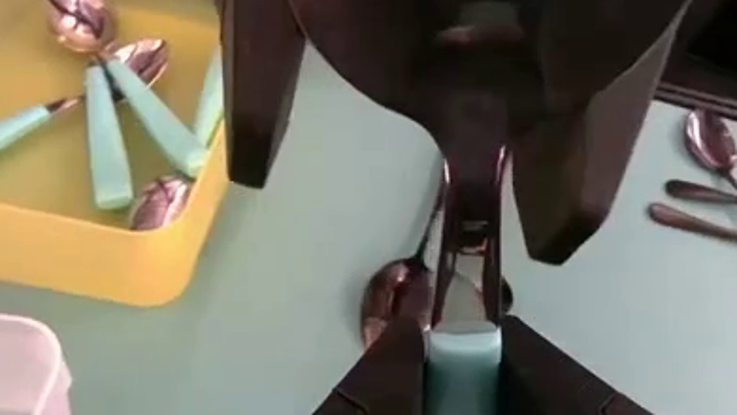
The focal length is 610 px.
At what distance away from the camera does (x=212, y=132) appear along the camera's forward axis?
1.198ft

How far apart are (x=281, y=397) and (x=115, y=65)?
0.747ft

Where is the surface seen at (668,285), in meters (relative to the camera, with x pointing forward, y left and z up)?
(0.354, -0.180, -0.047)

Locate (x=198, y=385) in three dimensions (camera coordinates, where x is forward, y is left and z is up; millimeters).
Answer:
(275, 75, -80)

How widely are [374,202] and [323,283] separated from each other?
66mm

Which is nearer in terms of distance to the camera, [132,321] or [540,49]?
[540,49]

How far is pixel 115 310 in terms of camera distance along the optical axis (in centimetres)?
29.4

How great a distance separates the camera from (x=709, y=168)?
428 millimetres

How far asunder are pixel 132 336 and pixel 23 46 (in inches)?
8.93

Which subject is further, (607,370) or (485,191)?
(607,370)

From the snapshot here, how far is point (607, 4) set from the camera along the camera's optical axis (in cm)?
7.7

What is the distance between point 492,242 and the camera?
94 mm

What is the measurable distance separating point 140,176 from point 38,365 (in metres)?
0.140

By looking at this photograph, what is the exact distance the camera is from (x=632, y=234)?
37.9cm

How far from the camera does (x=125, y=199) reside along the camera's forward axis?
325mm

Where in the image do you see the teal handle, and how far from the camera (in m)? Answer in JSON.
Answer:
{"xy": [460, 412], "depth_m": 0.088}

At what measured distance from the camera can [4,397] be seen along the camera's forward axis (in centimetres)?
24.5

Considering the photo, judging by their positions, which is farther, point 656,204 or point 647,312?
point 656,204
